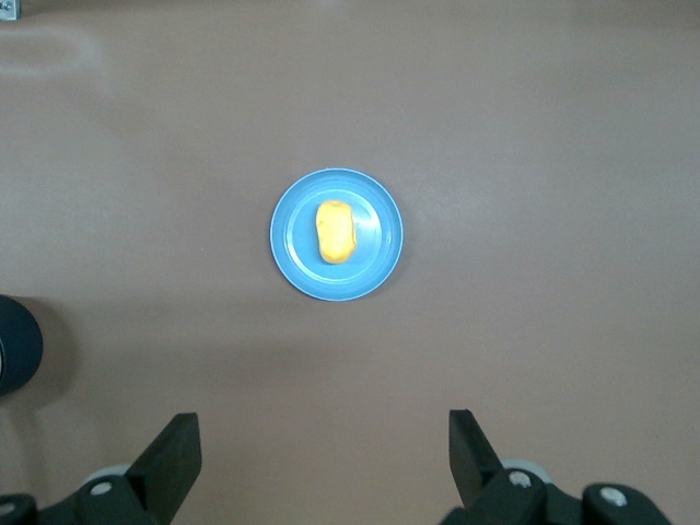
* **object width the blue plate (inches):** 8
